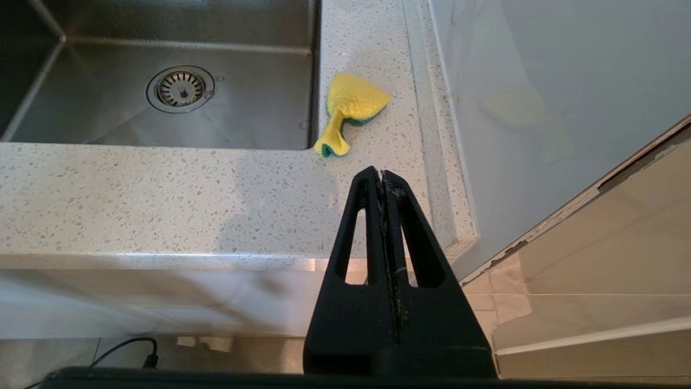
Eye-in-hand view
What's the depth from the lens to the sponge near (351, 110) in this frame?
about 12.7 inches
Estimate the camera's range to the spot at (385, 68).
about 15.0 inches
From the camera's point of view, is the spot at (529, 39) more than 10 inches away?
no
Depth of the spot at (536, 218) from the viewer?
about 7.5 inches
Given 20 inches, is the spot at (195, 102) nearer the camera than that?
no
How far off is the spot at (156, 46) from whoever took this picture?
about 26.0 inches
